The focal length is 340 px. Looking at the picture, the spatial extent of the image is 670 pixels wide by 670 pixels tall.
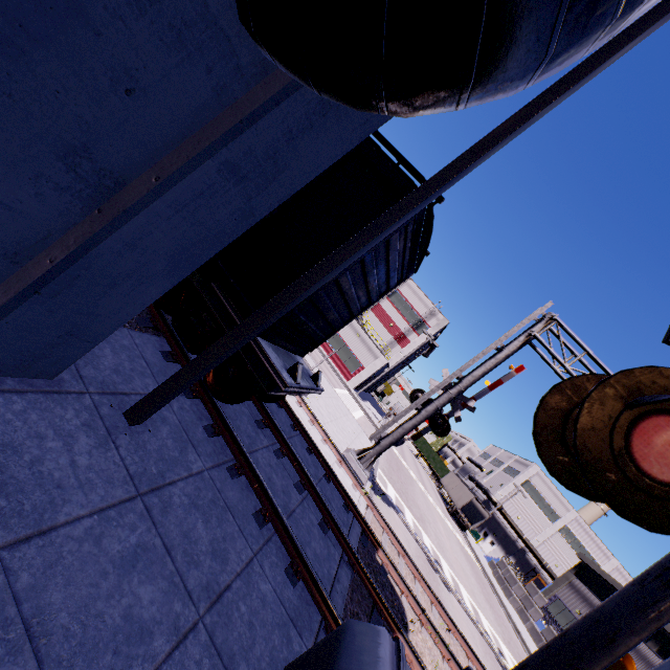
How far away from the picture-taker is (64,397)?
131 inches

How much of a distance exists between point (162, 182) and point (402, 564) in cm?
1107

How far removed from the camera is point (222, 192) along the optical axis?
2.76 meters

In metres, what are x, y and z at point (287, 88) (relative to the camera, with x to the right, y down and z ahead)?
(-0.34, -1.77, 2.41)

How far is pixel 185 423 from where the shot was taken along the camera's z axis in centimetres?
486

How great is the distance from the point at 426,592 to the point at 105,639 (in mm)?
10186

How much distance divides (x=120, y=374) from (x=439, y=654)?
29.8 ft

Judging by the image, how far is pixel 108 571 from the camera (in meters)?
2.62

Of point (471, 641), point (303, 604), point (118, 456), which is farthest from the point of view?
point (471, 641)

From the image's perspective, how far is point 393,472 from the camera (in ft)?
74.1

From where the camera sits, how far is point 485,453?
7538 cm

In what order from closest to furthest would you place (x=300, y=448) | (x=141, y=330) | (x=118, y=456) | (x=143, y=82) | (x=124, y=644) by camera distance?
(x=143, y=82) < (x=124, y=644) < (x=118, y=456) < (x=141, y=330) < (x=300, y=448)

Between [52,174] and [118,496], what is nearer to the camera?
[52,174]

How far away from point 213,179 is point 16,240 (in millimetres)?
1388

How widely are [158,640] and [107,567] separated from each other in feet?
2.25

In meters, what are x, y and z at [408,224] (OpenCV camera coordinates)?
(1.19, -1.79, 5.42)

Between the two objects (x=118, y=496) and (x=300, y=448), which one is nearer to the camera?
(x=118, y=496)

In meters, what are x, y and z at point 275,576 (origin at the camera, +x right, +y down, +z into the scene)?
(-0.77, 3.13, 4.34)

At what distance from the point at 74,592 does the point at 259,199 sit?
3.32 m

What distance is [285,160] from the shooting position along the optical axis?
9.50 ft

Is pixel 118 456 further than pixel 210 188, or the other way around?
pixel 118 456

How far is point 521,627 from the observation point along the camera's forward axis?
84.3ft

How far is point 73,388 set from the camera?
11.5 ft
